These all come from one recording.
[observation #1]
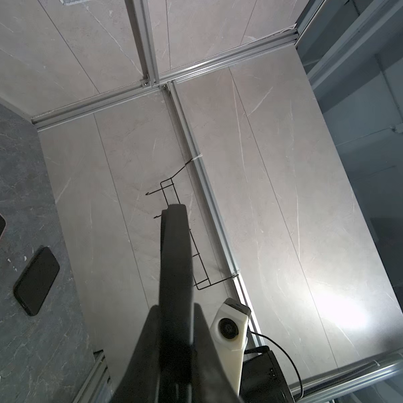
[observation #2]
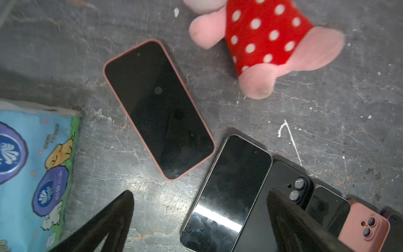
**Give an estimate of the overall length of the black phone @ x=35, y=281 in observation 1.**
I'd say 14.6 cm.

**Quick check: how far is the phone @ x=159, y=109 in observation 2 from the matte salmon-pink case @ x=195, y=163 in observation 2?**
Approximately 7.7 cm.

